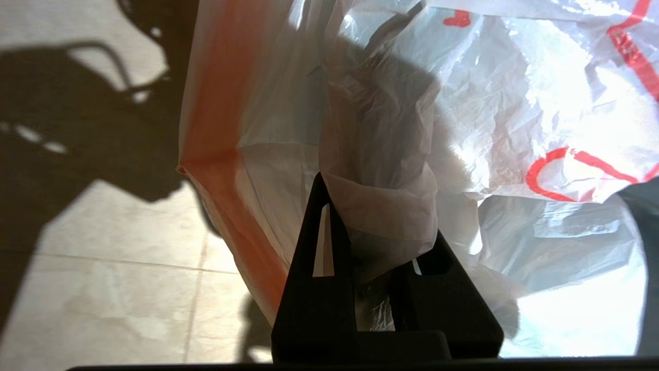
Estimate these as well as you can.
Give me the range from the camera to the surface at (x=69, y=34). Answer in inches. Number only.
11.6
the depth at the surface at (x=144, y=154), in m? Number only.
0.342
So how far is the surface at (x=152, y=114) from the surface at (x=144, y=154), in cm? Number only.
4.2
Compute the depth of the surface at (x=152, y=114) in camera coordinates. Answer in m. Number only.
0.330
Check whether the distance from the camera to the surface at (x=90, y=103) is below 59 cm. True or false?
true
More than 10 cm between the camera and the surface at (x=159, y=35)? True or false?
true
